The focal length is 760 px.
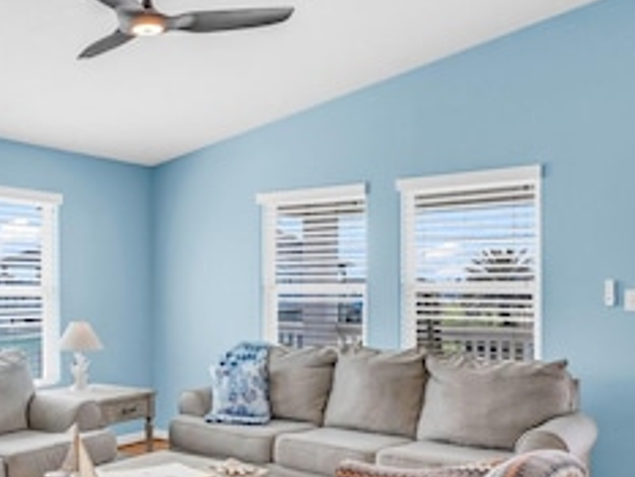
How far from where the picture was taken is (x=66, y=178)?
570 centimetres

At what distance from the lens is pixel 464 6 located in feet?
15.0

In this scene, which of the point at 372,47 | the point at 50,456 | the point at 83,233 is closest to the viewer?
the point at 50,456

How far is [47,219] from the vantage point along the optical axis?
559 centimetres

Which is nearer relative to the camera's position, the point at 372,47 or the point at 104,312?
the point at 372,47

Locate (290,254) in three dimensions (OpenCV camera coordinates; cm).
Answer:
(-25, 13, 590)

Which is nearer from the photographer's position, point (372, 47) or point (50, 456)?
point (50, 456)

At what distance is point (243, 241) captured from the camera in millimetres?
6036

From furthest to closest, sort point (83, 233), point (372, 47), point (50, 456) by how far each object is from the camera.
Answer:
point (83, 233) → point (372, 47) → point (50, 456)

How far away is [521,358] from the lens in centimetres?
504

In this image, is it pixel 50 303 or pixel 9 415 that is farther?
pixel 50 303

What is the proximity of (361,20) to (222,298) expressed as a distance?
2569 mm

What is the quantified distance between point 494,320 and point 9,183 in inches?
135

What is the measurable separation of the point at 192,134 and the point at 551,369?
122 inches

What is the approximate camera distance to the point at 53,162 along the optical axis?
5587 millimetres

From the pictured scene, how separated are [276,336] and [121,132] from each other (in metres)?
1.96

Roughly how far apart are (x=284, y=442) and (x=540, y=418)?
135 centimetres

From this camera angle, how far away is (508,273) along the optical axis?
511cm

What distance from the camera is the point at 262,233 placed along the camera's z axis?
19.5ft

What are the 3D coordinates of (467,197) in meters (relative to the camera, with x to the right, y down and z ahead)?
(0.91, -0.25, 5.25)

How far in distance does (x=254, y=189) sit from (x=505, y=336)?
2.14m

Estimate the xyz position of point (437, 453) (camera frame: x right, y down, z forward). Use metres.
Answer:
(0.58, 1.12, 4.07)

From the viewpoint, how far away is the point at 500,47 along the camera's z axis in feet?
17.0
